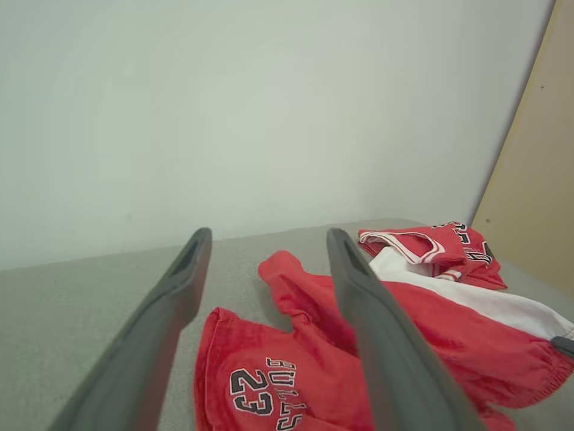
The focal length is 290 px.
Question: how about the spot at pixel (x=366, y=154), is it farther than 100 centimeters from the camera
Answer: No

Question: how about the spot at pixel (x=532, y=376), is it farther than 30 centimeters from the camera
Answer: No

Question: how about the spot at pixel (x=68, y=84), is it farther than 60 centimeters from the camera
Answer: No

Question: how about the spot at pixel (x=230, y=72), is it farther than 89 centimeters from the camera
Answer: No

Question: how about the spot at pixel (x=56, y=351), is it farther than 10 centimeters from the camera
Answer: Yes

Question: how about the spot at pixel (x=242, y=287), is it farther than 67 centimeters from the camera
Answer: No

